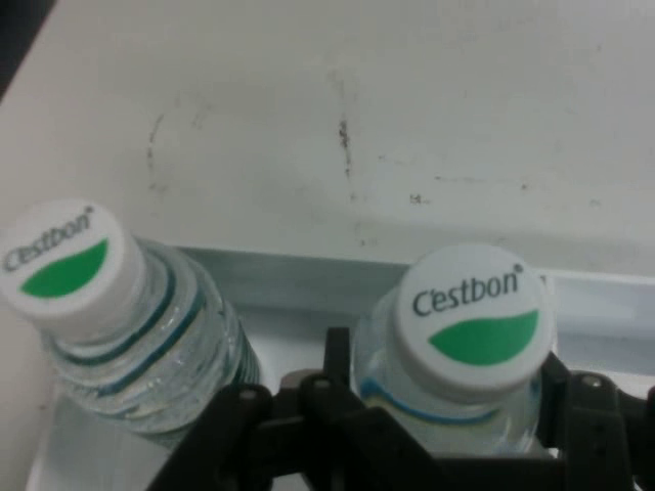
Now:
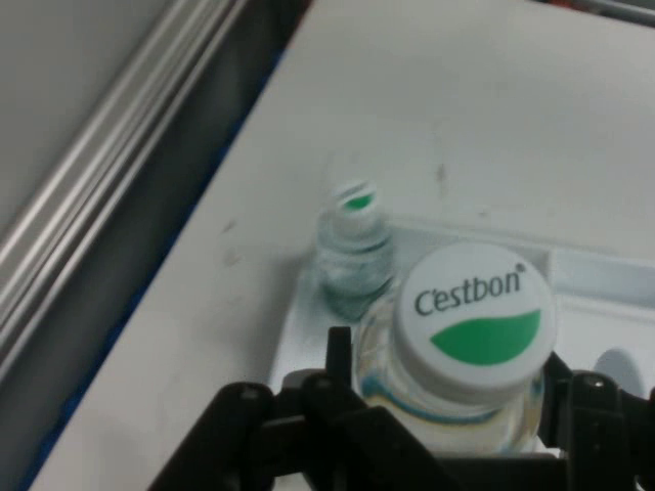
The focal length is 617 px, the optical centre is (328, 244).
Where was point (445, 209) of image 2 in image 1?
[353, 198]
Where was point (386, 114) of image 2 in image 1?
[247, 45]
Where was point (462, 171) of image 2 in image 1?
[375, 131]
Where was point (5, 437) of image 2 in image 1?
out of view
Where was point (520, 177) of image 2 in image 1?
[469, 133]
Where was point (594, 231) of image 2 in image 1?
[596, 214]
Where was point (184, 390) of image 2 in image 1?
out of view
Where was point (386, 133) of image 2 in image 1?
[249, 77]
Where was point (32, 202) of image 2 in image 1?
out of view
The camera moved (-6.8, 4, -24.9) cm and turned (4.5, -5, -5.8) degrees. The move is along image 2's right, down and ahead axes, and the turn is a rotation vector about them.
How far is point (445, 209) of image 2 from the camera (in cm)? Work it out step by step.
Match in image 1: (353, 198)
Lens distortion: small
Corrected for the turn = (353, 198) rotated by (-4.5, 5, 5.8) degrees = (409, 252)
Disparity in y = 252 - 209 = 43 px
Pixels from centre = 252 - 244 = 8 px
Depth = (focal length × move down - pixels from centre × move ahead) / disparity = (617 × 4 - 8 × (-24.9)) / 43 = (2468 - (-199.2)) / 43 = 2667.2 / 43 = 62.0 cm
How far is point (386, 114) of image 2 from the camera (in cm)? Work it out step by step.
Match in image 1: (247, 45)
Lens distortion: small
Corrected for the turn = (247, 45) rotated by (-4.5, 5, 5.8) degrees = (320, 94)
Disparity in x = 320 - 386 = -66 px
Pixels from centre = 320 - 328 = -8 px
Depth = (focal length × move right - pixels from centre × move ahead) / disparity = (617 × (-6.8) - (-8) × (-24.9)) / (-66) = (-4195.6 - 199.2) / (-66) = -4394.8 / (-66) = 66.6 cm
